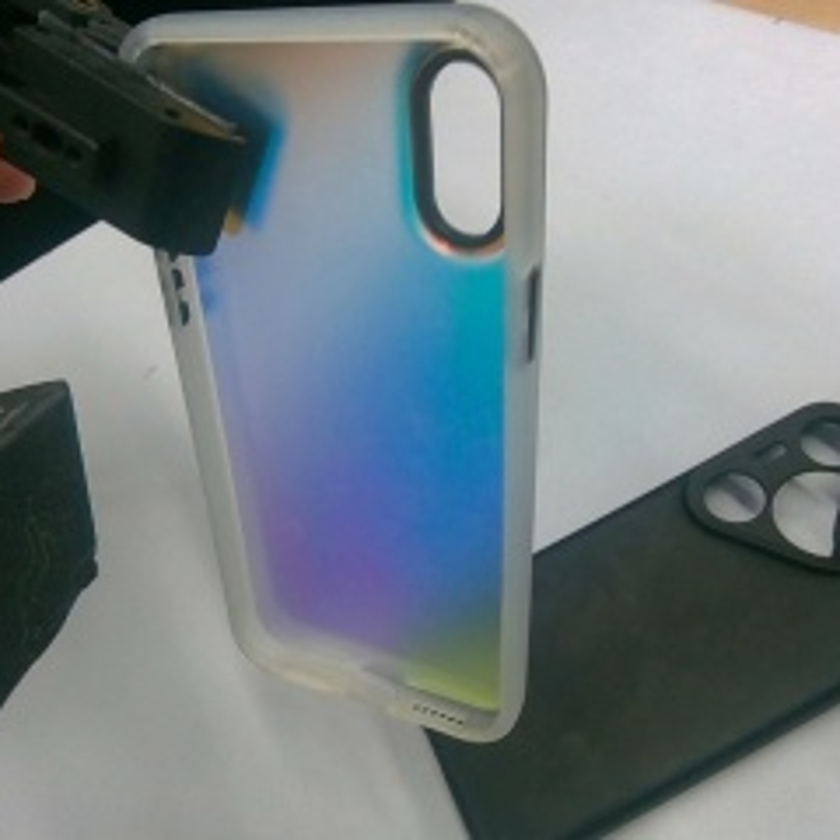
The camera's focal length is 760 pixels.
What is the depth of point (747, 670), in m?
0.20
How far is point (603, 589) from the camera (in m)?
0.22
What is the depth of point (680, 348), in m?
0.28
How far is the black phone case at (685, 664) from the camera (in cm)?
20.8
